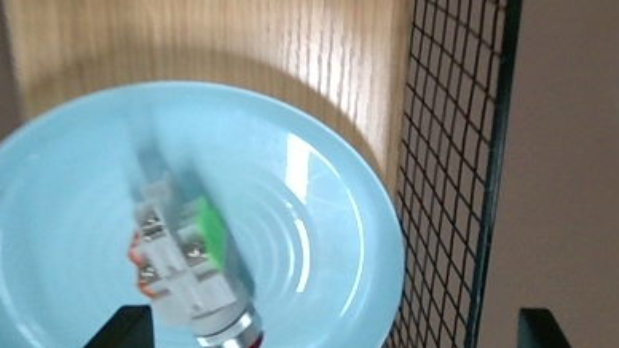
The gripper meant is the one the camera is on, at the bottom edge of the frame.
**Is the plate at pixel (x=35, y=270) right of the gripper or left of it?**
Left.

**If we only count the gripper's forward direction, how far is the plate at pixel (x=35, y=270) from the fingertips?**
9.3 cm.

